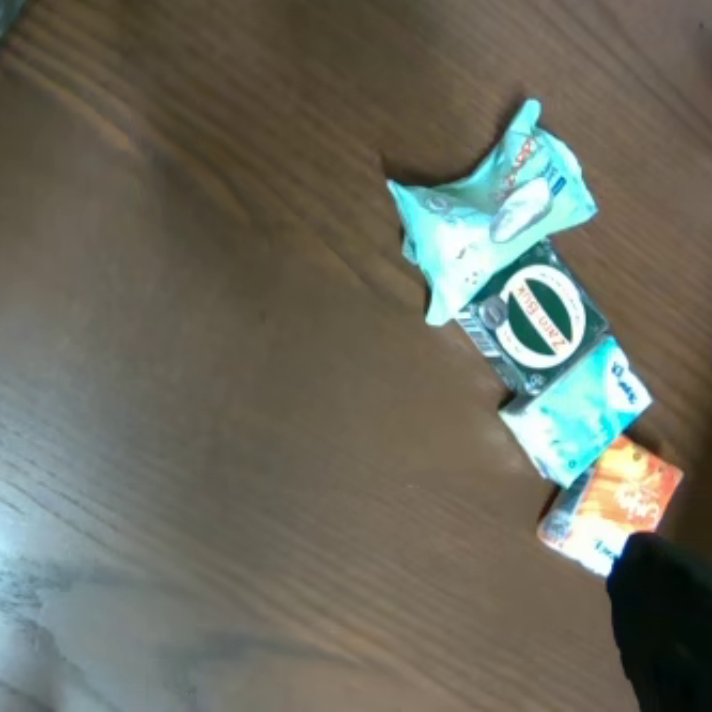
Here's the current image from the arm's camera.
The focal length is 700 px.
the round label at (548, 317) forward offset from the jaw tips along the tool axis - 27.1 cm
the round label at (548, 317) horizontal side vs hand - Right
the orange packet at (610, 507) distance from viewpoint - 38.2 cm
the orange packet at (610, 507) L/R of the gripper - Right
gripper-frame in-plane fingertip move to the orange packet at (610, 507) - 18.8 cm to the right / 18.4 cm down
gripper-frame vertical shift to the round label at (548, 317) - 8.8 cm down
